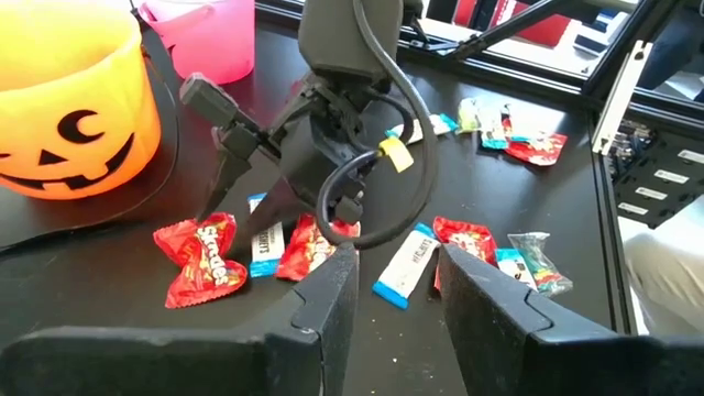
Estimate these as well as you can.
Q: Can you see whether the surface at (631, 219) or the surface at (344, 178) is farther from the camera? Tell me briefly.
A: That would be the surface at (631, 219).
Q: Guess how far the surface at (121, 30) is from the lens. Tell me briefly.
A: The camera is 0.335 metres from the surface at (121, 30).
Q: How far is the surface at (629, 297) located from the surface at (121, 30)? Tell me briefly.
A: About 0.550 metres apart.
Q: the camera and the surface at (41, 48) less than 0.7 metres apart? Reply YES or NO.
A: YES.
Q: I want to know how far the surface at (339, 370) is from the camera. Tell me briefly.
A: Estimated at 0.078 metres.
Q: I'd like the distance from the camera to the surface at (635, 217). Tell me briefly.
A: Maybe 0.634 metres.
